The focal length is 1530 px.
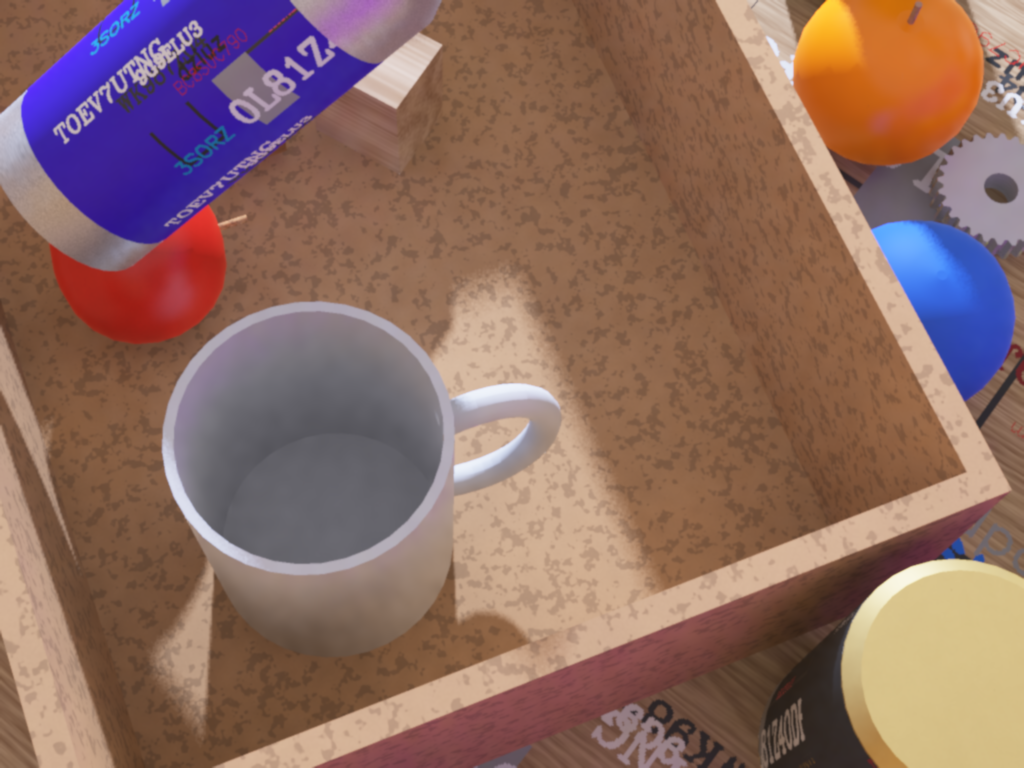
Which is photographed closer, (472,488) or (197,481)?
(197,481)

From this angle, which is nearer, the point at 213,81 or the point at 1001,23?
the point at 213,81

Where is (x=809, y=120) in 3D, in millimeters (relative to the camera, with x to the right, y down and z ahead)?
(88, -78, 453)

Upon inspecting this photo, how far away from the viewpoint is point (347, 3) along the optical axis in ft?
1.33

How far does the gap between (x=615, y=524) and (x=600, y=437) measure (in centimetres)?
3.2

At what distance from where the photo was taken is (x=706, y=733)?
50.4 centimetres

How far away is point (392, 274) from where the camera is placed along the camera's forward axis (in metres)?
0.56

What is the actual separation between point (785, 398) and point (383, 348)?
15.6cm

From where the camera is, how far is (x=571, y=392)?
0.54m

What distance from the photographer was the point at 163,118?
424 mm

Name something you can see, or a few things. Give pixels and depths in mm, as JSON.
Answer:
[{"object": "mug", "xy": [332, 471], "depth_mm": 525}]

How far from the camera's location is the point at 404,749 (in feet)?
1.34

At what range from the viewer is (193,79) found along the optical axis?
0.42 metres

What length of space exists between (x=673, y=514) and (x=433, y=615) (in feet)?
0.29

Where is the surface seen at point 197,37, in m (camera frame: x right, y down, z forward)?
(-0.085, -0.093, 0.413)

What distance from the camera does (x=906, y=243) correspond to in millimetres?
504

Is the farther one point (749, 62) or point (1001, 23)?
point (1001, 23)

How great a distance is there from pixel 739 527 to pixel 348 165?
197 millimetres
